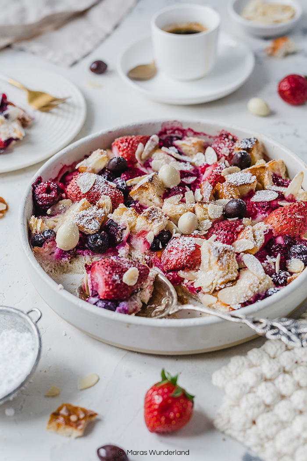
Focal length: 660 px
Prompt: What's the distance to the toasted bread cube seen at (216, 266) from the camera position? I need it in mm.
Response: 425 mm

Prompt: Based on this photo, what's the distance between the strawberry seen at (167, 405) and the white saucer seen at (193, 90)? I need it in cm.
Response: 35.2 cm

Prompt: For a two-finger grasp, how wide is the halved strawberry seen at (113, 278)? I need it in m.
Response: 0.027 m

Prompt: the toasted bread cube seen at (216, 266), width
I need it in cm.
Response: 2.5 cm

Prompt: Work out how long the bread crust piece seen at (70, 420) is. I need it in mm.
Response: 30 mm

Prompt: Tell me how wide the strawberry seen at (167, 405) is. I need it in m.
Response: 0.033 m

